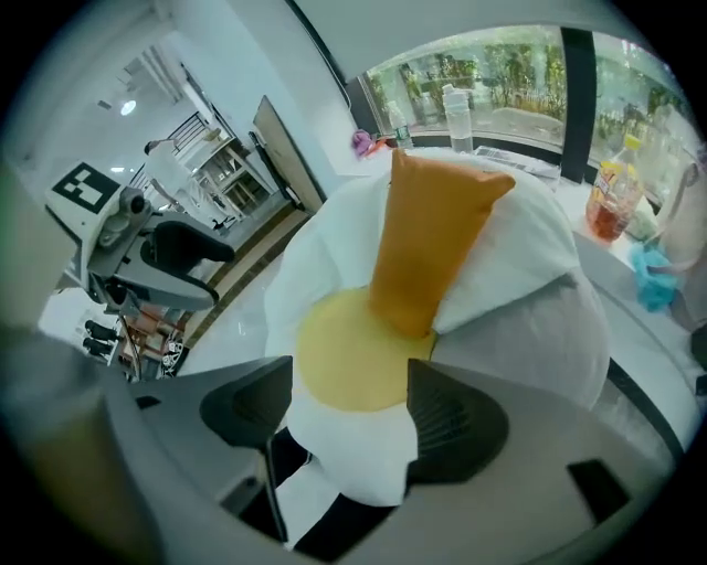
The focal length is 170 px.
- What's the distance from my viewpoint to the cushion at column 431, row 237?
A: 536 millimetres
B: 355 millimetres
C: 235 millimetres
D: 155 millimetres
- C: 235 millimetres
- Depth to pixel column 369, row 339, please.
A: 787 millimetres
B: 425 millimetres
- B: 425 millimetres
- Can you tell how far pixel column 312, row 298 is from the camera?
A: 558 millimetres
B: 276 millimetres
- A: 558 millimetres
